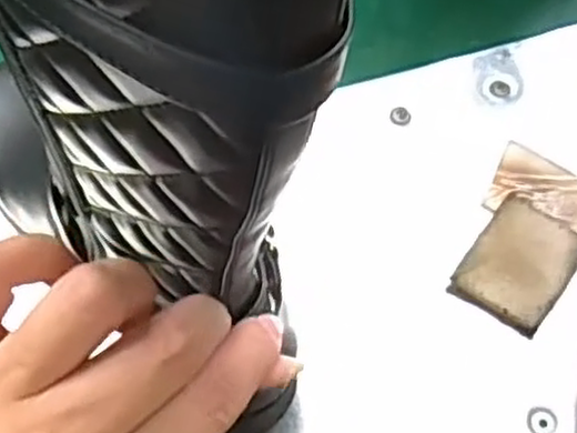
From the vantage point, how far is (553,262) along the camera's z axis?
403 millimetres

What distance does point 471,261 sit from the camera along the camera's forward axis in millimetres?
408

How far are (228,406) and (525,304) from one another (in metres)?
0.22

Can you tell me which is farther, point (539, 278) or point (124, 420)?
point (539, 278)

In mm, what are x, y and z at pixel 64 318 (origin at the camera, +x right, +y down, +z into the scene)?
(-55, 25, 201)

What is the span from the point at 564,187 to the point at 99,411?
0.31 meters

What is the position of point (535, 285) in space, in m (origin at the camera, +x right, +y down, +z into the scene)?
(0.122, 0.034, 0.398)

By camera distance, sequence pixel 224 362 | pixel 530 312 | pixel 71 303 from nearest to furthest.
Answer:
1. pixel 71 303
2. pixel 224 362
3. pixel 530 312

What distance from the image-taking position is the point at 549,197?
1.402ft

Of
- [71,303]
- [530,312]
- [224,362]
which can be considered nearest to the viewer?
[71,303]

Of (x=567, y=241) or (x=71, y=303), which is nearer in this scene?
(x=71, y=303)

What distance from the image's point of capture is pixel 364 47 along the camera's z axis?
0.61m

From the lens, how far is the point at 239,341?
0.773ft

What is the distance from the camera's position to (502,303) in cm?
39.7

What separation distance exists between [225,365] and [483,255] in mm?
216

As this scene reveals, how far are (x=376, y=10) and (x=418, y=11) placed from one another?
3.1cm

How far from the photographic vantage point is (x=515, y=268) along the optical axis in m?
0.40

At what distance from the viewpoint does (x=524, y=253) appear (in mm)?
406

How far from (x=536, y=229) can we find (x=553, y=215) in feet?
0.06

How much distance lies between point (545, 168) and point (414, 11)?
206 mm

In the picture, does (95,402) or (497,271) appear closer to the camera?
(95,402)

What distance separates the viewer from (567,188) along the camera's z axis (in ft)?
1.42

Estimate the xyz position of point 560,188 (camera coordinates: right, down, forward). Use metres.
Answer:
(0.146, -0.015, 0.432)
